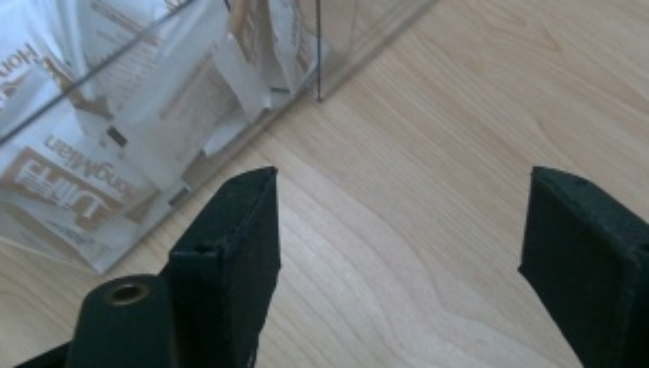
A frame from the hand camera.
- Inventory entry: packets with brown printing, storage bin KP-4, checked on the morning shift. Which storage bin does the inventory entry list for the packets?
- Bin KP-4
- How far does the sachets seen at (33, 73) lie from the point of view of this shot? Answer in a sentence.
- It's about 16.3 centimetres away.
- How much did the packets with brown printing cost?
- I can't tell their price from the photo.
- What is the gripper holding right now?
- Nothing, its jaws are empty.
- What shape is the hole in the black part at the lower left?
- The hole is round.
